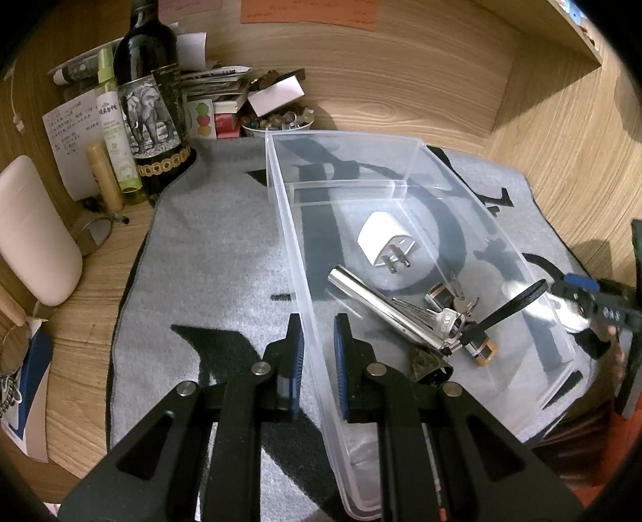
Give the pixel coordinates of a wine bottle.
column 153, row 92

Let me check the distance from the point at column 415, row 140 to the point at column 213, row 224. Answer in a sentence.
I'd say 8.7 in.

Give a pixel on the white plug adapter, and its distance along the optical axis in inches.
column 381, row 241, 7.2 in

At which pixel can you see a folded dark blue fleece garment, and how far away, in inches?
I'd need a view that shows the folded dark blue fleece garment, and this one doesn't.

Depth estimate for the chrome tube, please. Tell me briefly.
Maybe 6.6 in.

